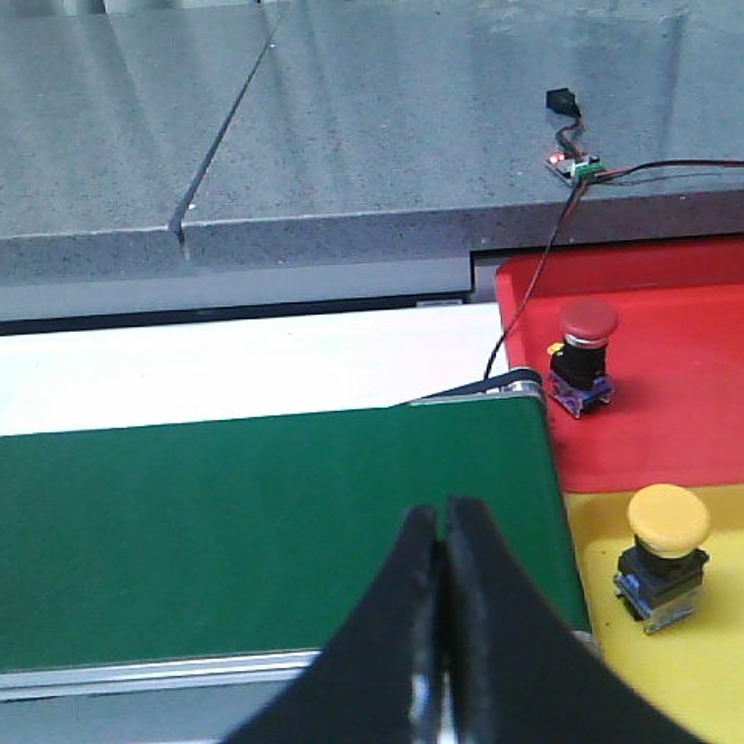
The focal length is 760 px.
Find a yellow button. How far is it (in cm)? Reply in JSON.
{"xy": [667, 515], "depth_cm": 36.1}
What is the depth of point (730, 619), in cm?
39.8
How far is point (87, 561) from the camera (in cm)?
37.9
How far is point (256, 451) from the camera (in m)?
0.43
